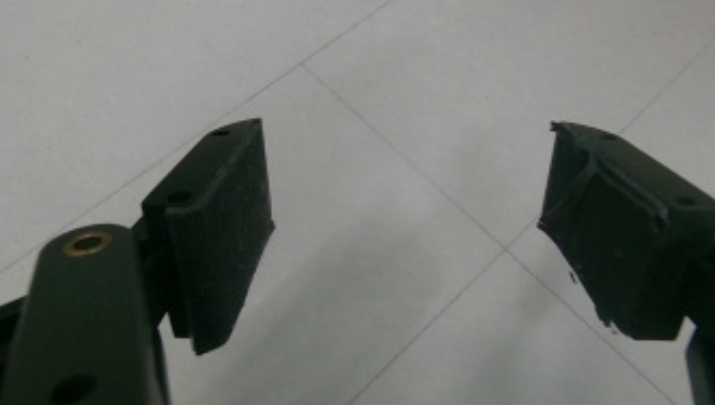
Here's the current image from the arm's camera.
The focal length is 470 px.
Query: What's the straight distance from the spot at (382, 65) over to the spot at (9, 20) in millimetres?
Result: Roughly 142 millimetres.
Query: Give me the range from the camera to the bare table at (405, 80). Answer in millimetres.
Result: 158 millimetres or so.
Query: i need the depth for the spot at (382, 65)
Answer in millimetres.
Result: 161 millimetres from the camera.
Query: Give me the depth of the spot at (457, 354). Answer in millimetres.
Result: It's 120 millimetres away.
